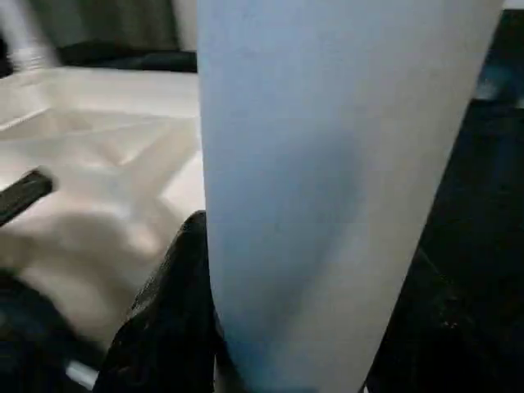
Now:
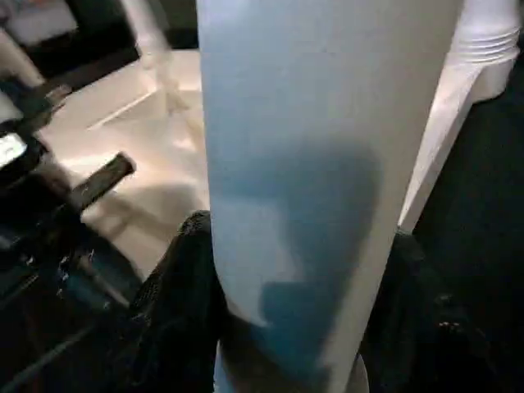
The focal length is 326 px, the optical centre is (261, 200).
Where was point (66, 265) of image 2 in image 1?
out of view
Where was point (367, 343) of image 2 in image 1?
on the gripper
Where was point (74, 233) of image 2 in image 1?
out of view
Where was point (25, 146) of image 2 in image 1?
out of view
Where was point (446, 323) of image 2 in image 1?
on the gripper
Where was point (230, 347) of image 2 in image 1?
on the gripper
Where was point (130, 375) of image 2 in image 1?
on the gripper
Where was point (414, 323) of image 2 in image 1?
on the gripper
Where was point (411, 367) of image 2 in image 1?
on the gripper
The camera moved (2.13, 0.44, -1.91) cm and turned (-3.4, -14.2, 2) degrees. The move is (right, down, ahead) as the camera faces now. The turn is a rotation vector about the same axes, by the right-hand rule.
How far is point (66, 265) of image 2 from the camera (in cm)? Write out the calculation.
Same point in image 1: out of view, so can't triangulate
Estimated depth ≈ 20.6 cm
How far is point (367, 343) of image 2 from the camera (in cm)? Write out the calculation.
Same point in image 1: it moves with the camera, so can't triangulate
Estimated depth ≈ 7.7 cm
